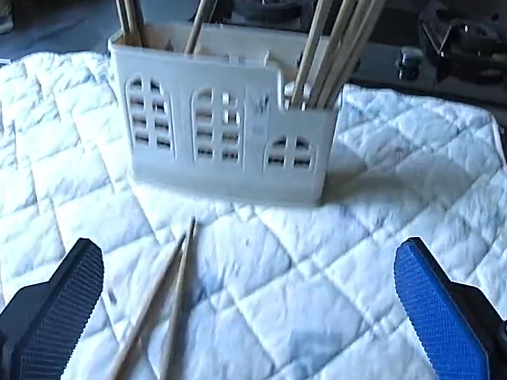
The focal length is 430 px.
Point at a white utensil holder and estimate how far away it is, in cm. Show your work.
Position in the image: (210, 123)
Edges: (119, 101), (335, 124)
Size in pixels = √((335 − 119)² + (124 − 101)²) = 217 px
True size ≈ 18.6 cm
Distance = focal length × true size / size in pixels = 430 × 18.6 / 217 = 36.9 cm
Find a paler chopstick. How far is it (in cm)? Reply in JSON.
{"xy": [148, 302], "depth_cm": 29.3}
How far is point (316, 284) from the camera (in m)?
0.318
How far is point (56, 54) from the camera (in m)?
0.721
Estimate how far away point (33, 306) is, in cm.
8.1
